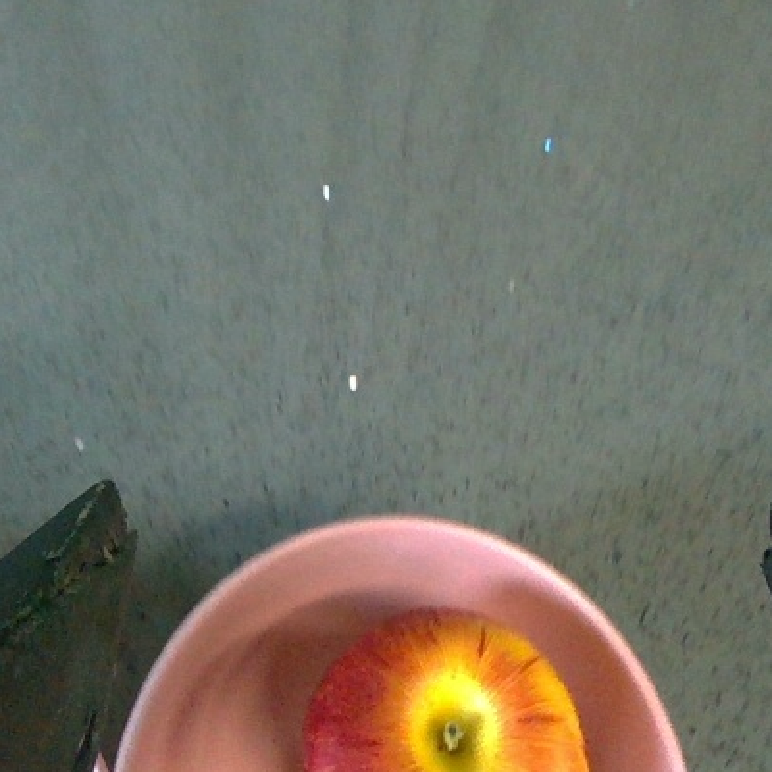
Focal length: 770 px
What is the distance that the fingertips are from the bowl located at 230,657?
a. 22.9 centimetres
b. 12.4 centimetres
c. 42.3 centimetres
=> b
